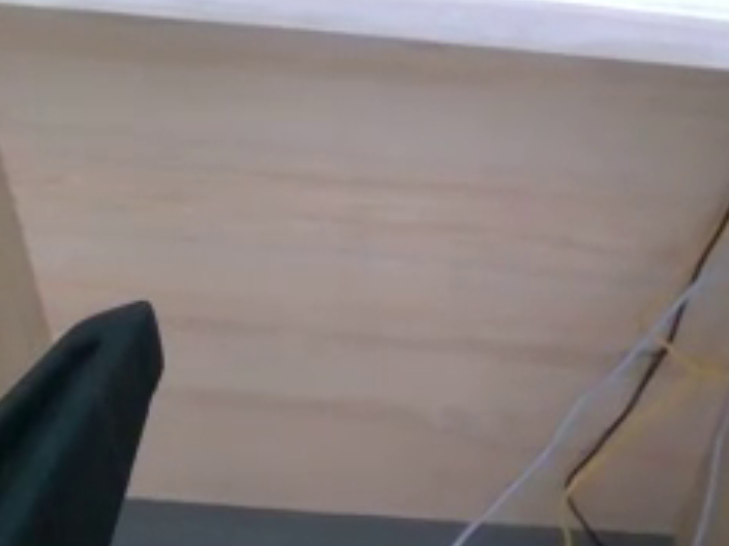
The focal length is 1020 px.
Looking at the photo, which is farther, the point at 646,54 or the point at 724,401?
the point at 724,401

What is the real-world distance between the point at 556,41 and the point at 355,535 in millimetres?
1036

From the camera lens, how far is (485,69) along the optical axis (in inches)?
34.71

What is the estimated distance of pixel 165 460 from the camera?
1.26 m

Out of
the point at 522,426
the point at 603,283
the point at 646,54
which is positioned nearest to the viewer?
the point at 646,54

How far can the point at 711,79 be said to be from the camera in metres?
0.85

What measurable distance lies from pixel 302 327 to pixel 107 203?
22.7cm

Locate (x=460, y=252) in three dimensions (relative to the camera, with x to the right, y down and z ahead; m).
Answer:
(0.096, -0.017, 1.006)

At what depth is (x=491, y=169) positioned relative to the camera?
939mm

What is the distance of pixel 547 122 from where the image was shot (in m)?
0.90

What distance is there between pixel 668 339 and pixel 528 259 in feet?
0.59

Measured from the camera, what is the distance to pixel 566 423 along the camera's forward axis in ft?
3.76

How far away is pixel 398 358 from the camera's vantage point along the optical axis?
1.11 meters

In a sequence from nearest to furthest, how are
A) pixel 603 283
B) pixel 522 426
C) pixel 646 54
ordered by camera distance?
pixel 646 54
pixel 603 283
pixel 522 426

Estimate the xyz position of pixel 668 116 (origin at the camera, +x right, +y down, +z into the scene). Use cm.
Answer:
(26.2, -13.2, 88.2)

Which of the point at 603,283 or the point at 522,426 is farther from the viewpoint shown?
the point at 522,426

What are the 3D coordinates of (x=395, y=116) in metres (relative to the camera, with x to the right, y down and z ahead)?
(0.030, -0.132, 0.915)

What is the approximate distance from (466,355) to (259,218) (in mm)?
263

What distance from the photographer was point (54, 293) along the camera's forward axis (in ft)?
3.60

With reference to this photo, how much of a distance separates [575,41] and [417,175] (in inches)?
25.03

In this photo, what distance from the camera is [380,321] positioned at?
3.525 feet

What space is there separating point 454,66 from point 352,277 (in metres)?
0.25
